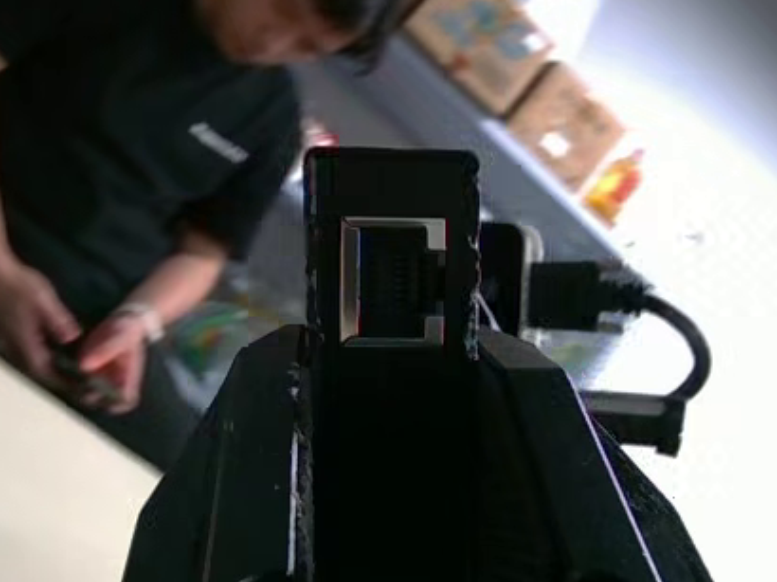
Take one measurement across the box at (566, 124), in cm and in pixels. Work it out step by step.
Actual span ≈ 20.6 cm
Endpoints: (530, 91), (604, 160)
Apparent span = √((604 − 530)² + (160 − 91)²) = 101 px
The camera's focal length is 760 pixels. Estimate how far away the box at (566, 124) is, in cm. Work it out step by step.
Distance from the camera = focal length × actual span ÷ apparent span = 760 × 20.6 ÷ 101 = 155.0 cm
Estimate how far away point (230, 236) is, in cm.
116.7
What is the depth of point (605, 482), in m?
0.065
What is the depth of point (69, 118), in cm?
94.0
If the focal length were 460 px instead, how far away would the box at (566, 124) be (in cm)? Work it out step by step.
Distance from the camera = focal length × actual span ÷ apparent span = 460 × 20.6 ÷ 101 = 93.8 cm
